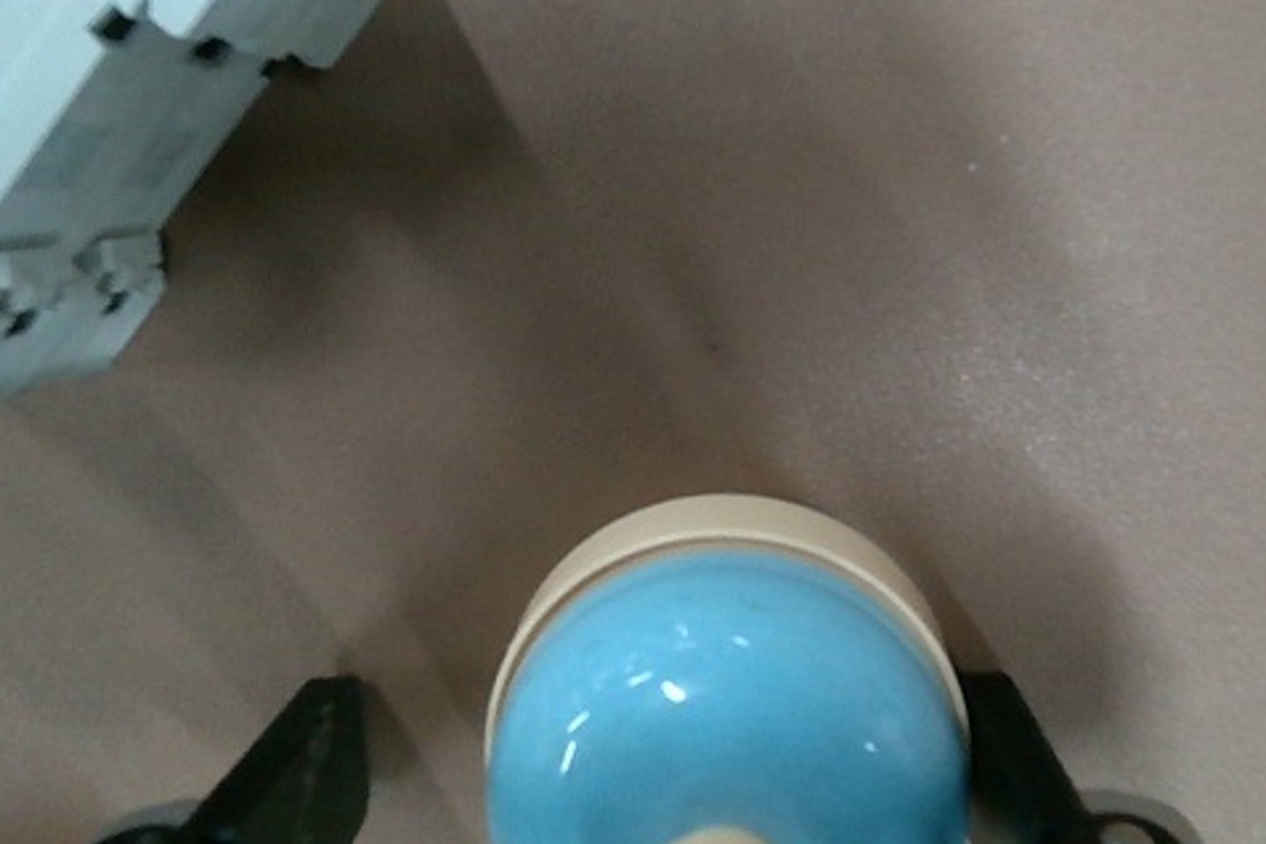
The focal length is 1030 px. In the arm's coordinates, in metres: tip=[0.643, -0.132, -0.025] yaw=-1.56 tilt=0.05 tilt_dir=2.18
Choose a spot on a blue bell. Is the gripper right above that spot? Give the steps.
Blue bell: at (733, 725)
Spot straight below the gripper: (657, 693)
Error right in the image ≈ 0.014 m
Error up in the image ≈ 0.024 m, ignoring height (the point only appears below the landing spot because of the viewpoint)
Image right, in the arm's axes = (cos(yaw), sin(yaw)) = (cos(-1.56), sin(-1.56)) = (0.011, -1.000)
Image up, in the arm's axes = (-sin(yaw), cos(yaw)) = (1.000, 0.011)
Move = error right * image right + error up * image up = 0.014 * (0.011, -1.000) + 0.024 * (1.000, 0.011) = (0.024, -0.014) m
New position = tip + move = (0.643, -0.132) + (0.024, -0.014) = (0.667, -0.146) m
Distance to move = sqrt(0.024^2 + (-0.014)^2) = 0.028 m
Lined up (within 0.02 m)? 0.028 >= 0.02, so no
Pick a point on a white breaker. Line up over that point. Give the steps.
White breaker: at (57, 22)
Spot straight below the gripper: (657, 693)
Error right in the image ≈ -0.051 m
Error up in the image ≈ 0.098 m
Image right, in the arm's axes = (cos(yaw), sin(yaw)) = (cos(-1.56), sin(-1.56)) = (0.011, -1.000)
Image up, in the arm's axes = (-sin(yaw), cos(yaw)) = (1.000, 0.011)
Move = error right * image right + error up * image up = -0.051 * (0.011, -1.000) + 0.098 * (1.000, 0.011) = (0.097, 0.052) m
New position = tip + move = (0.643, -0.132) + (0.097, 0.052) = (0.740, -0.080) m
Distance to move = sqrt(0.097^2 + 0.052^2) = 0.110 m
Lined up already (within 0.02 m)? 0.110 >= 0.02, so no
